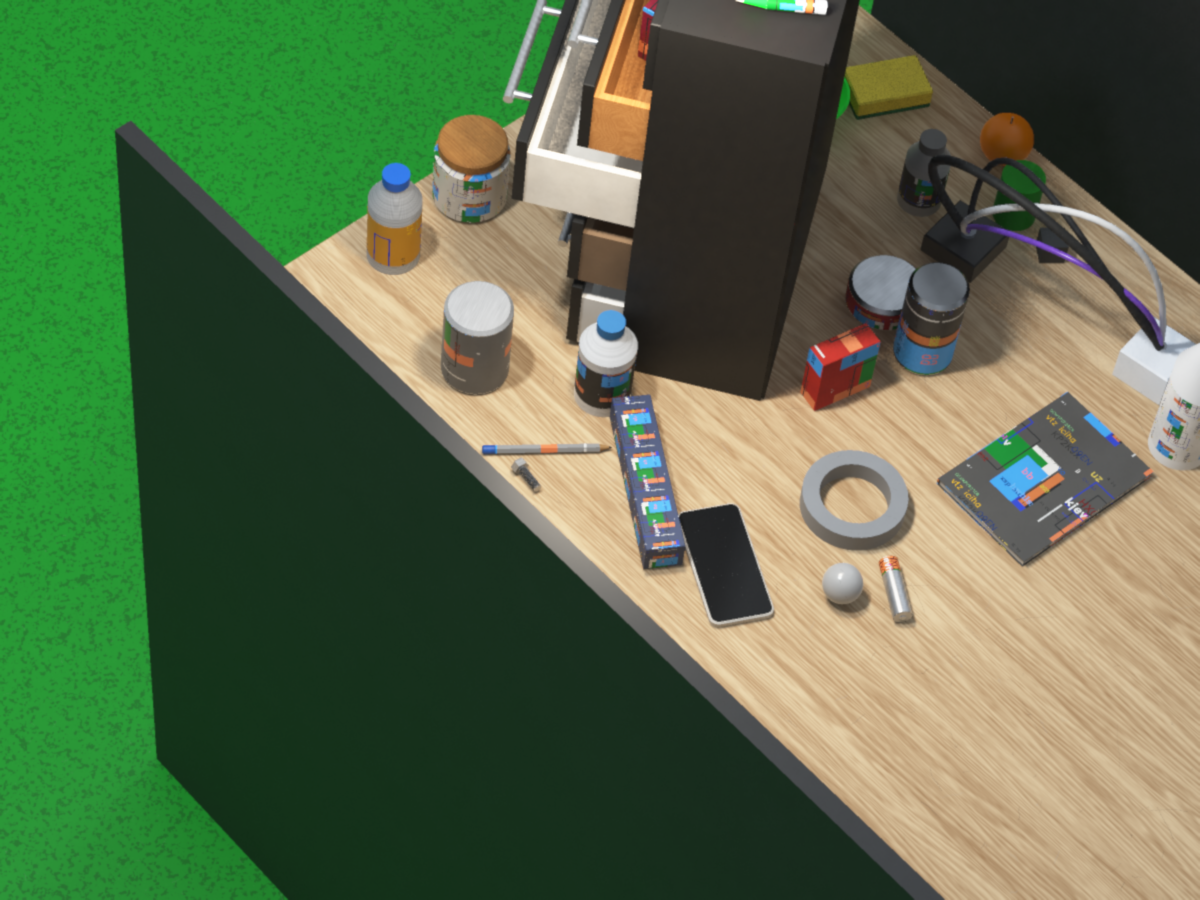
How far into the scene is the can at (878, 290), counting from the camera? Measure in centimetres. 363
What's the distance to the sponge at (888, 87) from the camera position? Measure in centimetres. 382
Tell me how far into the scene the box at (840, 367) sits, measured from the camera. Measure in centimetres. 353
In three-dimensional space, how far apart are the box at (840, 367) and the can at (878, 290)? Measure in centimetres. 14
